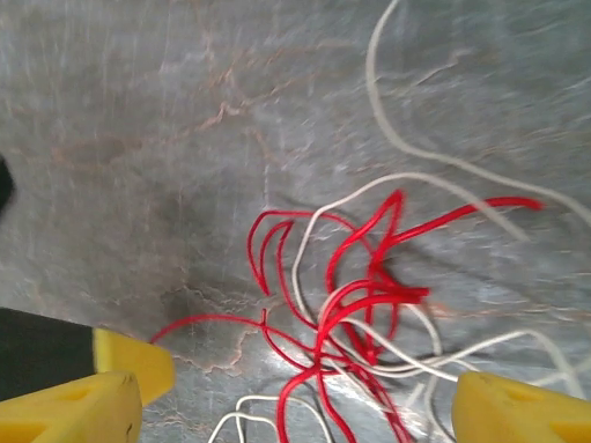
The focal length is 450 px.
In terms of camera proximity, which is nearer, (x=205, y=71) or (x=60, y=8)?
(x=205, y=71)

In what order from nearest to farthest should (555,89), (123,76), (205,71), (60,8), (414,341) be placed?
(555,89) < (414,341) < (205,71) < (123,76) < (60,8)

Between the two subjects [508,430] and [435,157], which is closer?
[508,430]

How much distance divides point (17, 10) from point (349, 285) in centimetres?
27.7

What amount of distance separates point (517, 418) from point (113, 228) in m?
0.23

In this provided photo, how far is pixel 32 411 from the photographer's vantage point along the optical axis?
7.3 cm

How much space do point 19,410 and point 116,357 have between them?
90 millimetres

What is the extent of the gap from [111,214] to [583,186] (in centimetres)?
22.2

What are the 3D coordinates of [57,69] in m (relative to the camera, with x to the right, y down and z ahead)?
(-0.143, -0.091, 0.269)

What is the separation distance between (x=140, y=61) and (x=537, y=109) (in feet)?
0.63

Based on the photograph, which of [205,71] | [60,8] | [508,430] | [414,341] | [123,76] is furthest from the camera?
[60,8]

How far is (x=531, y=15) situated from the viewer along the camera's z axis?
15.6 centimetres

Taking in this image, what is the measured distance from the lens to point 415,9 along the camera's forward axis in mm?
174

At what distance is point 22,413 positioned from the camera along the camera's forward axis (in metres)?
0.07

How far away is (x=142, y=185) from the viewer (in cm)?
23.9

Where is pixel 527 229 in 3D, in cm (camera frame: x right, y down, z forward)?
(8.1, 0.3, 15.7)

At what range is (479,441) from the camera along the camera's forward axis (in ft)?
0.27

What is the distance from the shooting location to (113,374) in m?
0.09

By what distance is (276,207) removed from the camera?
0.664 feet

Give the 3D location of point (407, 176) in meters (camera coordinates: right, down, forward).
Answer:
(0.044, -0.017, 0.176)

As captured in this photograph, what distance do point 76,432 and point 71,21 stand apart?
0.867 feet

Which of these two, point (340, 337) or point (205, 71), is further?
point (205, 71)

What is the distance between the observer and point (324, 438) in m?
0.19
